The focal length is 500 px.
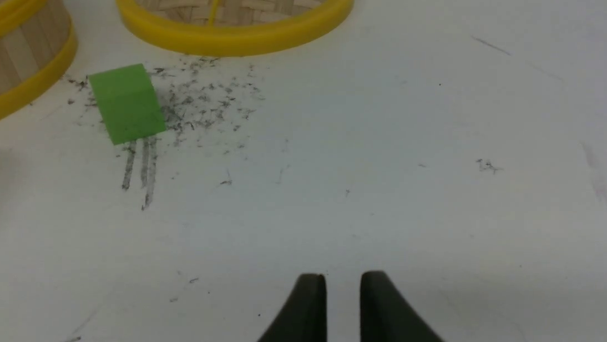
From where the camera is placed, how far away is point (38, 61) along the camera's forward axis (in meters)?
0.372

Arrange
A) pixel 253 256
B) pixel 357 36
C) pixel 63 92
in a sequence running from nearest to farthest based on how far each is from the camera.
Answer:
pixel 253 256 < pixel 63 92 < pixel 357 36

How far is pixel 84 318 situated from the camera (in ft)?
0.800

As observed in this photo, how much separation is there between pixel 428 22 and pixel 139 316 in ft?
1.088

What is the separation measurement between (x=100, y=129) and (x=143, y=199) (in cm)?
7.9

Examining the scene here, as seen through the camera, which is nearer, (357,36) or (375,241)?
(375,241)

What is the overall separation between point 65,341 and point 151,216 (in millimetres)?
78

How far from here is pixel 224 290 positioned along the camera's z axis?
0.251 m

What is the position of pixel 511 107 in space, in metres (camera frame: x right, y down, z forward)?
(0.145, -0.044, 0.347)

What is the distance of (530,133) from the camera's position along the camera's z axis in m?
0.326

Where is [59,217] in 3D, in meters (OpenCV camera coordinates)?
(-0.138, 0.026, 0.291)

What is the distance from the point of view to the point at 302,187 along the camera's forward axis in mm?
300

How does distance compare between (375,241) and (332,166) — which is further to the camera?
(332,166)

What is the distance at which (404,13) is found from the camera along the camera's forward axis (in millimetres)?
446

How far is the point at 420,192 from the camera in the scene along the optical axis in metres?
0.293

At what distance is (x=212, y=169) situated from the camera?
1.032 feet

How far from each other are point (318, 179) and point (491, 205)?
102mm

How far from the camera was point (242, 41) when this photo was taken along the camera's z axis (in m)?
0.401

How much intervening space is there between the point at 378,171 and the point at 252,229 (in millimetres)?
86

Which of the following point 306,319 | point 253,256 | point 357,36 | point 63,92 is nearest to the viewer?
point 306,319

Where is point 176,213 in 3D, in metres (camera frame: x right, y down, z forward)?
(-0.072, 0.024, 0.290)

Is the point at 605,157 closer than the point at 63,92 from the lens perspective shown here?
Yes
